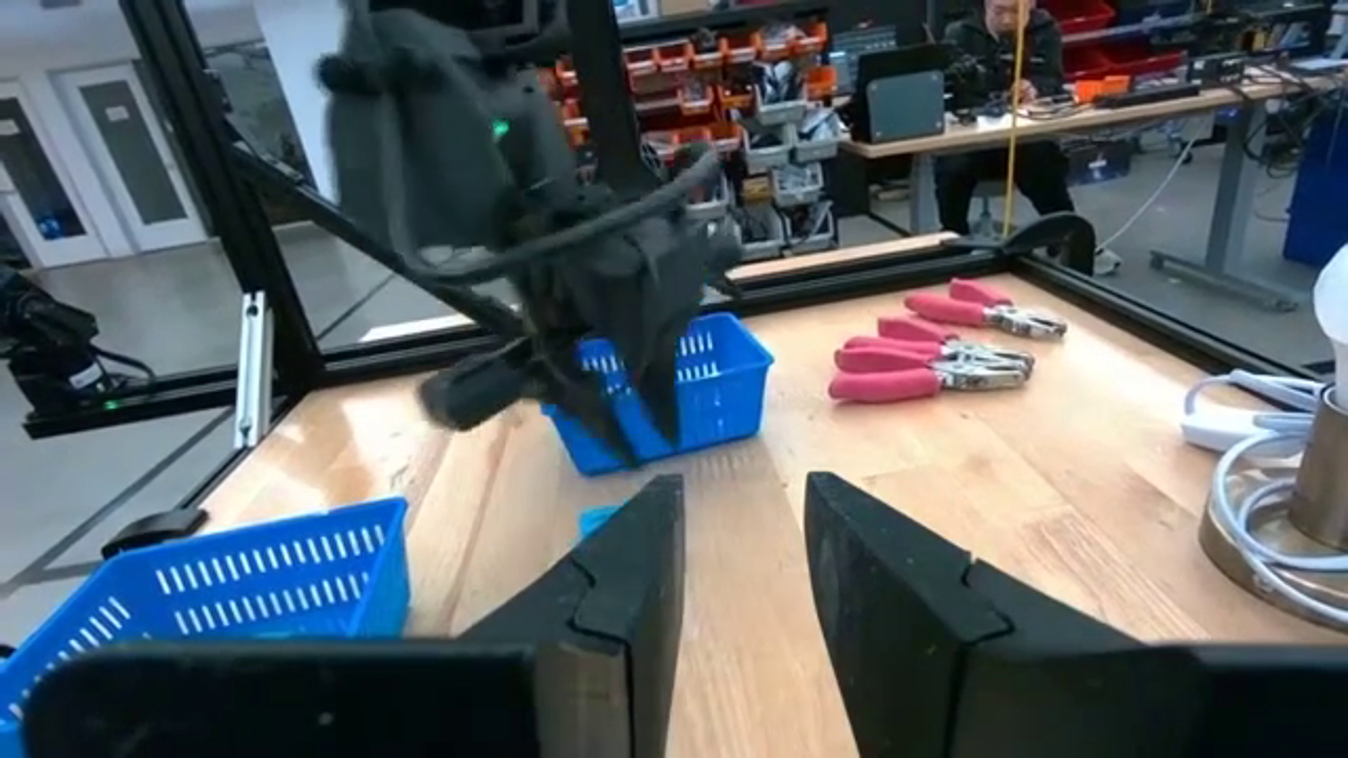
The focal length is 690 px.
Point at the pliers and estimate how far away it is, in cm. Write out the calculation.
Location: (976, 306)
Edge pixels: (914, 294), (1059, 319)
Size in the image = √((1059 − 914)² + (319 − 294)²) = 147 px
Real size ≈ 12.1 cm
Distance = focal length × real size / size in the image = 690 × 12.1 / 147 = 56.8 cm
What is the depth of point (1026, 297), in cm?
61.4
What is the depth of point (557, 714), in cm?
3.8
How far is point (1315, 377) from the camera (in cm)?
36.8
